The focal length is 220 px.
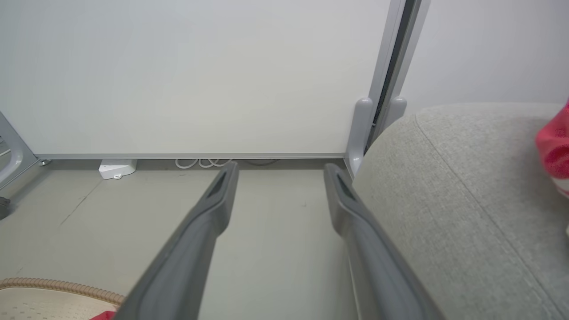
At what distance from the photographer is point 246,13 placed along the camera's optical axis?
1.321ft

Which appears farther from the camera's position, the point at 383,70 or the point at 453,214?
the point at 383,70

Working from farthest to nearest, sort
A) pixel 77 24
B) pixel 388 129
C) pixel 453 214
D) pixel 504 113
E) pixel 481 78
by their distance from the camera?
pixel 481 78 → pixel 77 24 → pixel 388 129 → pixel 504 113 → pixel 453 214

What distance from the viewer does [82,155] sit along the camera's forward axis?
60.8cm

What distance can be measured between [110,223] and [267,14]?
0.593 meters

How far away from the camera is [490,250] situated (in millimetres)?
126

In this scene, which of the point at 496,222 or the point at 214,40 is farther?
the point at 214,40

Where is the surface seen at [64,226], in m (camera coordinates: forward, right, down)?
(0.508, -0.538, 0.167)

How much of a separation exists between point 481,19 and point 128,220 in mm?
895

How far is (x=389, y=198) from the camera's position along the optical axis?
0.729ft

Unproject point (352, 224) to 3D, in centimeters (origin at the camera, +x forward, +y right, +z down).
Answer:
(7.3, 2.3, 2.2)

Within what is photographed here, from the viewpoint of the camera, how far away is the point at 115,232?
498 millimetres

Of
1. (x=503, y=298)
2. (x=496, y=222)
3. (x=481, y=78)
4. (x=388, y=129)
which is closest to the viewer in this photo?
(x=503, y=298)

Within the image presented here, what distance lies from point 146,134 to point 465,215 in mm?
652

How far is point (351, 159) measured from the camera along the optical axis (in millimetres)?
590

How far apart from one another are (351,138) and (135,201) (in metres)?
0.601

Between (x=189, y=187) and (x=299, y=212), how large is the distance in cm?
32.0

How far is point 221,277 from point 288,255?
0.464 ft

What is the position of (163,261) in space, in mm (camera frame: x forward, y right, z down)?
(60, -34, 29)

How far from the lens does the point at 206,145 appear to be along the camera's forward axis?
592 mm

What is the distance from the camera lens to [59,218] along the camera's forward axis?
526 millimetres

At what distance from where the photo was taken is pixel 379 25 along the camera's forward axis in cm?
41.4

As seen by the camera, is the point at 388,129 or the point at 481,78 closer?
the point at 388,129
